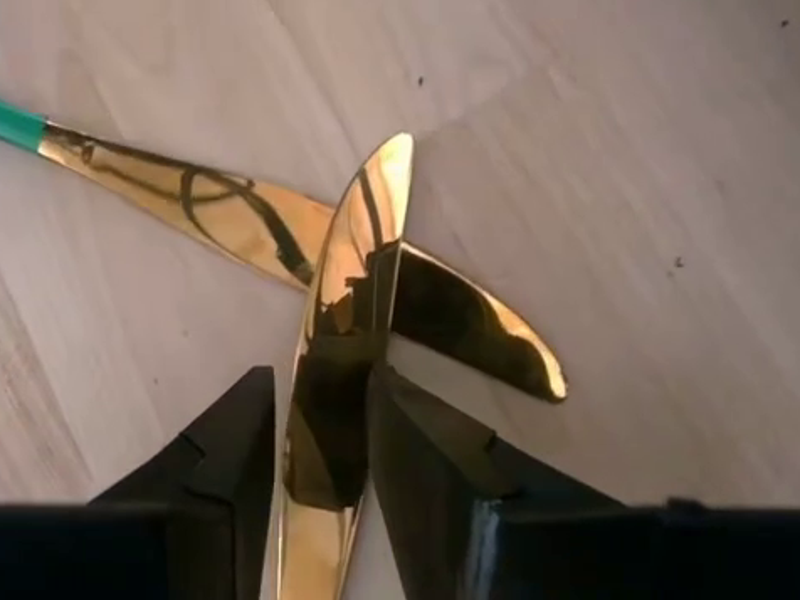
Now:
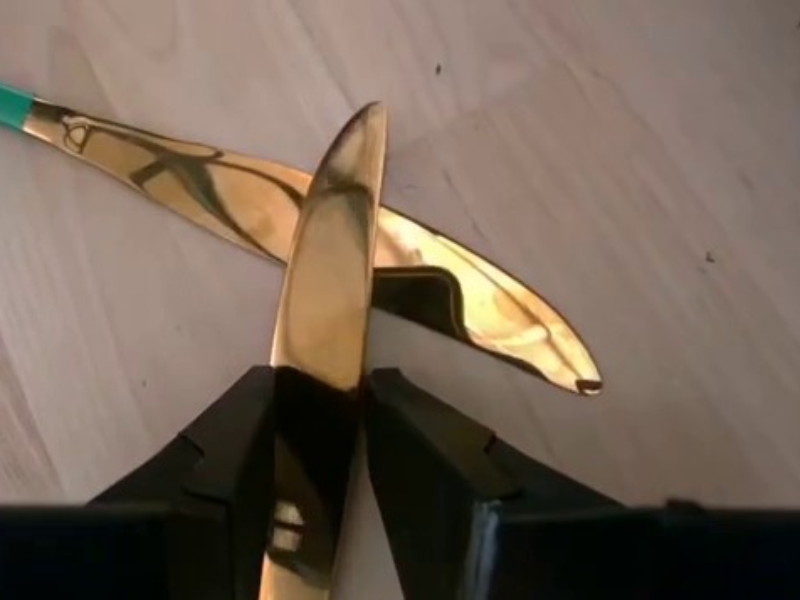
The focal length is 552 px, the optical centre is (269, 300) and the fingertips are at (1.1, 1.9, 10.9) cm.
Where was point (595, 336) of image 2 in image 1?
[563, 341]
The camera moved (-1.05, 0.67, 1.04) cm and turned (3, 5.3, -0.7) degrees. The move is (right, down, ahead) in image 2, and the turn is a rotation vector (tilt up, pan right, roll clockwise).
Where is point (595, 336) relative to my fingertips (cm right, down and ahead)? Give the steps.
Match in image 1: (563, 341)
Lens distortion: small
Without the rotation = (563, 341) rotated by (-3, -5.3, 0.7) degrees = (501, 371)
Parallax in x = 501 - 595 = -94 px
Pixels from centre = 501 - 269 = 232 px
Depth = (focal length * move right - pixels from centre * move ahead) / parallax = (552 * (-1.05) - 232 * 1.04) / (-94) = (-579.6 - 241.28) / (-94) = -820.88 / (-94) = 8.7 cm
Right of the camera = (x - centre x) * depth / focal length = (595 - 269) * 8.7 / 552 = 5.1 cm
Down from the camera = (y - centre y) * depth / focal length = (336 - 300) * 8.7 / 552 = 0.6 cm
Offset = (right, down, depth) - fingertips = (5.1, 0.6, 8.7) - (1.1, 1.9, 10.9) = (4.0, -1.3, -2.2) cm
Between the fingers? no
